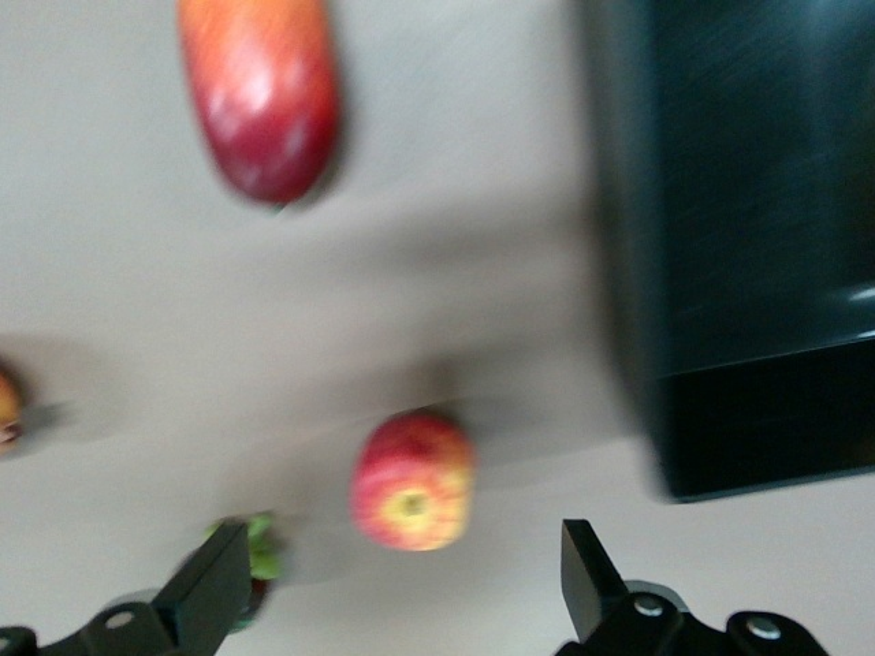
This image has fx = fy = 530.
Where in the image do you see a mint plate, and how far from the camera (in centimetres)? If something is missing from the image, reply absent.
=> absent
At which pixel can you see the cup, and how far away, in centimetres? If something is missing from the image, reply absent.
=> absent
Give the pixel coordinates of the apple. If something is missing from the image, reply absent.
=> [412, 483]
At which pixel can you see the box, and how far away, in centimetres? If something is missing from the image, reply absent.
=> [738, 245], 29.1 centimeters
